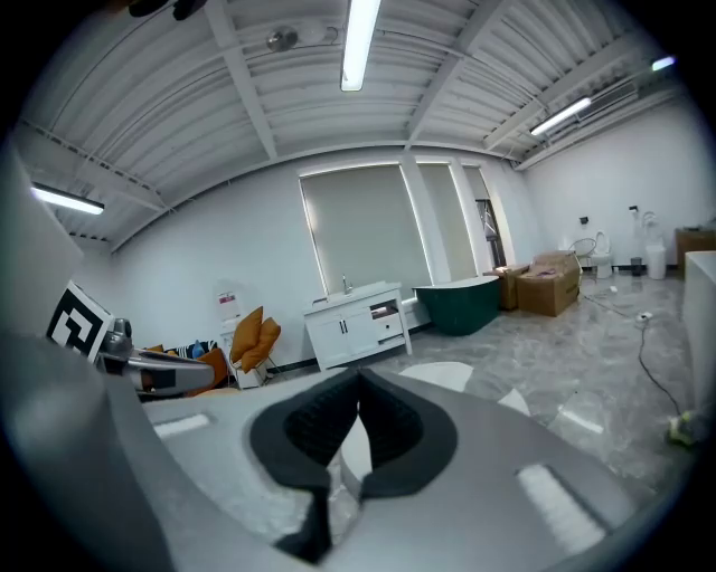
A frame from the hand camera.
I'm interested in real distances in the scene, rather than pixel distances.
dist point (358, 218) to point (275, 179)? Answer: ~1.23 m
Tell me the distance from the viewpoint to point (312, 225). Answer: ~2.06 m
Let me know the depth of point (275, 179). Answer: ~1.86 m
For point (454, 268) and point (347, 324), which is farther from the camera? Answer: Point (454, 268)
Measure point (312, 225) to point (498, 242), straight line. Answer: ~3.29 m
